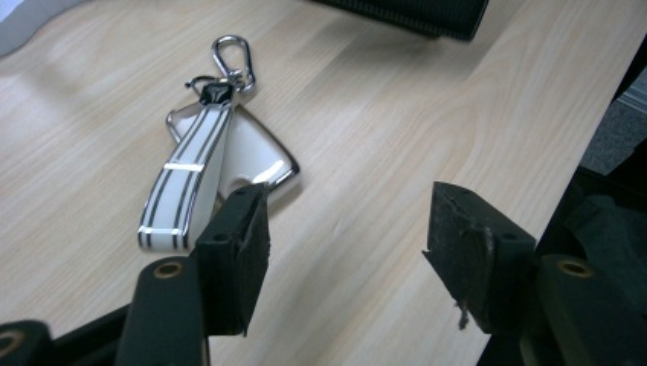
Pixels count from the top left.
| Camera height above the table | 15 cm |
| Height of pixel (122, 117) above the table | 0 cm |
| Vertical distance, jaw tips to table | 4 cm |
